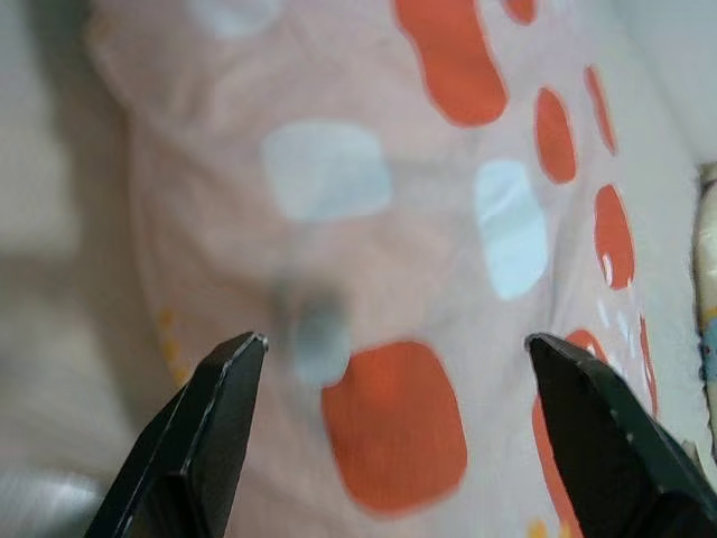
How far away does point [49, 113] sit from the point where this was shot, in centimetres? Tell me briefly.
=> Somewhere near 21.9 centimetres.
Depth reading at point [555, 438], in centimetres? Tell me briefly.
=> Depth: 9.9 centimetres.
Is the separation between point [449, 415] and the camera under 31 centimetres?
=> yes
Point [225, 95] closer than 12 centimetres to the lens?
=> no
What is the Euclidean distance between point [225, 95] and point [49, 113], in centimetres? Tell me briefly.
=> approx 12.4 centimetres
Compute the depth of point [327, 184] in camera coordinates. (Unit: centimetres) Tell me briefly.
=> That's 15.7 centimetres.
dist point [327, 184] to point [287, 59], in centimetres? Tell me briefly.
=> Approximately 4.1 centimetres.
